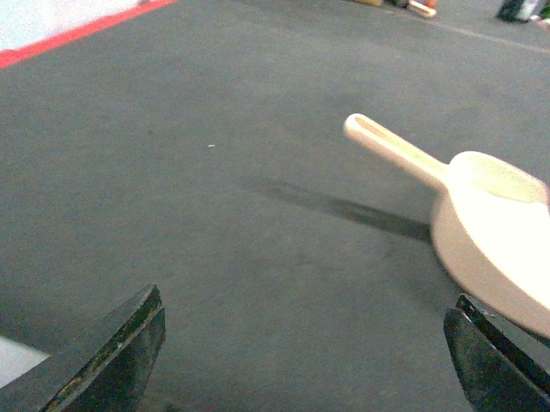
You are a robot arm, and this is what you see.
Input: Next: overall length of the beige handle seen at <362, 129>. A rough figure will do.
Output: approximately 12 cm
